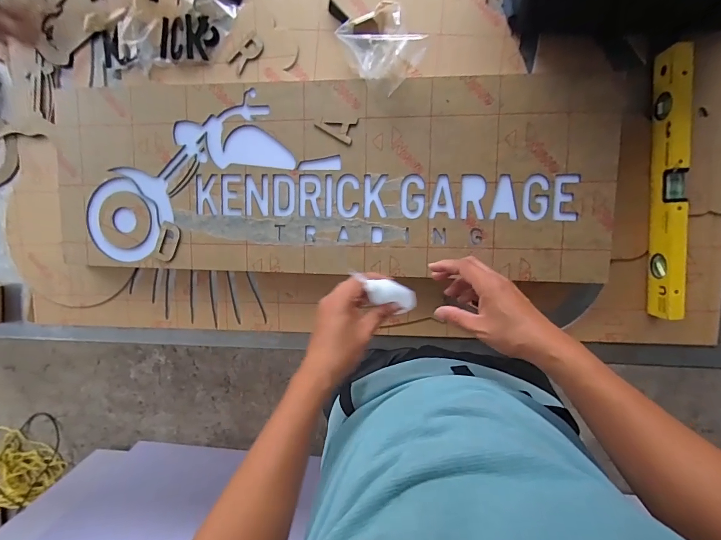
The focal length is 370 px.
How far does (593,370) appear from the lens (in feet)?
1.231

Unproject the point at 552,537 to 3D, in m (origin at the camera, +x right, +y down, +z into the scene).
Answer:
(0.117, 0.164, 0.227)

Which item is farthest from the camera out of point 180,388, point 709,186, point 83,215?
point 180,388

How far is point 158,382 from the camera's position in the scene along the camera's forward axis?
1580 mm

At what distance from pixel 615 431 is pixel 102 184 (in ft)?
2.701

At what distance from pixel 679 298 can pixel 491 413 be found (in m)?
0.391

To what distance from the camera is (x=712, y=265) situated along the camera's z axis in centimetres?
57.8

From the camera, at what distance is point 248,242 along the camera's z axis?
2.034 feet

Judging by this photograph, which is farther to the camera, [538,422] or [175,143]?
[175,143]

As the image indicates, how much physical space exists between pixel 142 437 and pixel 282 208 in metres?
1.498

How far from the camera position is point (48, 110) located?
0.680 meters

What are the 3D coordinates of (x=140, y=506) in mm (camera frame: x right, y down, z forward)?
(-867, 931, 1460)

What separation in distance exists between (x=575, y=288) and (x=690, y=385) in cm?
124.7

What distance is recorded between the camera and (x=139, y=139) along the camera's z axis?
0.631 metres

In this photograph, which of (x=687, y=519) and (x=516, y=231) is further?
(x=516, y=231)

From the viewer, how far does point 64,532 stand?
1.259 m

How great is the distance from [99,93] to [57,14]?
0.652 feet

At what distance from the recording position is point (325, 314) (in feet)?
1.444

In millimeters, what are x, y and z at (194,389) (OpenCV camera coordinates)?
(-685, 492, 1534)

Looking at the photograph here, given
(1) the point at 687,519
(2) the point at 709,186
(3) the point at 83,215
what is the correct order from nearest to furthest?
(1) the point at 687,519 < (2) the point at 709,186 < (3) the point at 83,215

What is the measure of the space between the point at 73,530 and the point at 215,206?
141.7cm

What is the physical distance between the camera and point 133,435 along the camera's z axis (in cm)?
164.1

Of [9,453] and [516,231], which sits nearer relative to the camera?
[516,231]
